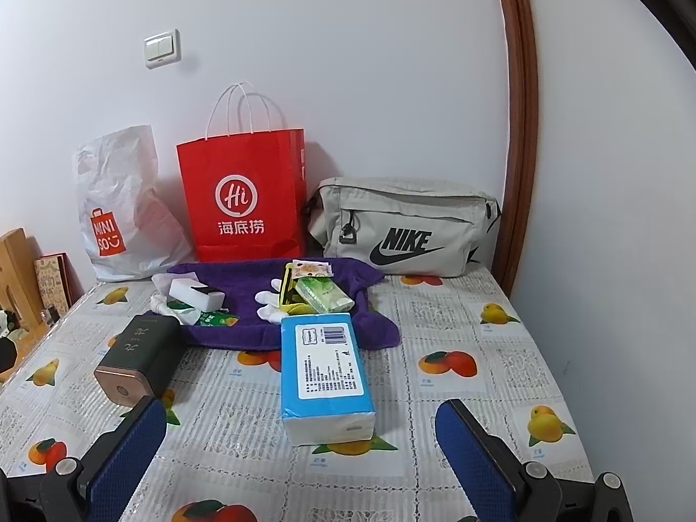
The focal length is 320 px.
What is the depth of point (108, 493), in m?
0.063
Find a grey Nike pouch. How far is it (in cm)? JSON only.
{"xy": [404, 226], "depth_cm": 55.3}
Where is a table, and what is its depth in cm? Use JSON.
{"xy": [347, 489], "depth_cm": 26.9}
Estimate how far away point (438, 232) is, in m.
0.549
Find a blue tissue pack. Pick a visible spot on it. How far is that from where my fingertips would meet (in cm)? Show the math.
Where the fingertips would meet: at (304, 395), depth ≈ 12.9 cm
Blue tissue pack: at (326, 376), depth ≈ 32.3 cm
Ahead = object depth - fingertip depth = 32.3 - 12.9 = 19.4 cm
Right of the fingertips ≈ 2.4 cm
Down from the fingertips ≈ 3.4 cm
Straight-line distance = sqrt(ahead^2 + right^2 + down^2) = sqrt(19.4^2 + 2.4^2 + 3.4^2) = 19.8 cm
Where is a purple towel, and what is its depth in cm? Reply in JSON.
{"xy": [243, 293], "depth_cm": 56.7}
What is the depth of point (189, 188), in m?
0.580
